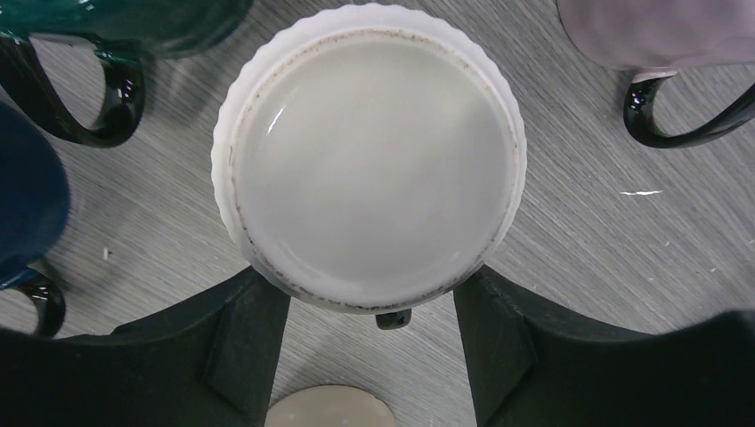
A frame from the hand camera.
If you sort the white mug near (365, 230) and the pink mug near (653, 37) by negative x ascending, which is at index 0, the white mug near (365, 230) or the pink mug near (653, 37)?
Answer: The pink mug
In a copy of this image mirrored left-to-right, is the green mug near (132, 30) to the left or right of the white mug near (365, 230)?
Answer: Right
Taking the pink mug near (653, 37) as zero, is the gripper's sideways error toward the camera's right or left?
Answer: Left
